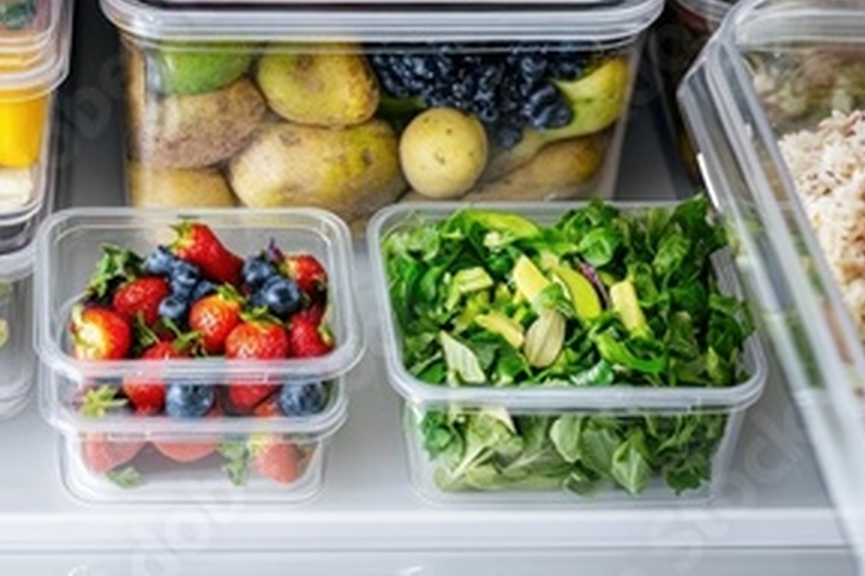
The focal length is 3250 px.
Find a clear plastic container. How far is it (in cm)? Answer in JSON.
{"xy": [346, 109], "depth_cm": 151.6}
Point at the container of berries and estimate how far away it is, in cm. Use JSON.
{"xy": [193, 349], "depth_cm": 146.3}
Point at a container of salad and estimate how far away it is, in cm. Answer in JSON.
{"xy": [566, 349], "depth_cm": 146.1}
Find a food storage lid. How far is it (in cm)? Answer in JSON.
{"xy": [367, 16], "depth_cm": 147.9}
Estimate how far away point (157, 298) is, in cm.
147.9
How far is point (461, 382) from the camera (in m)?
1.450
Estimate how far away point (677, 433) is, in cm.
144.7
